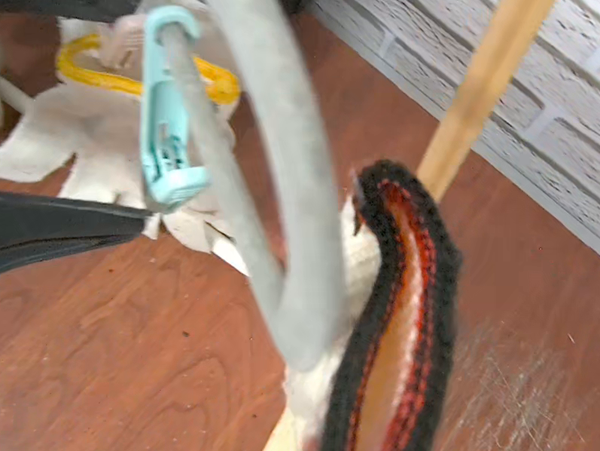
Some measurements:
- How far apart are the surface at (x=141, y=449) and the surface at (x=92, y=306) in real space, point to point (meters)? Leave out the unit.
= 0.096
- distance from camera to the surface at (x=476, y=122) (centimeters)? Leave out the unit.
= 14.5
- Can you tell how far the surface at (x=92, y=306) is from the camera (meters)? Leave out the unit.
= 0.382
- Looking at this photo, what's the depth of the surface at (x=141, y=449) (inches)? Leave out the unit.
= 14.0
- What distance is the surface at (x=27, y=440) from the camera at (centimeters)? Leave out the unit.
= 34.9
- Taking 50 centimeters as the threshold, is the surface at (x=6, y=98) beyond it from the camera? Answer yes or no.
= No
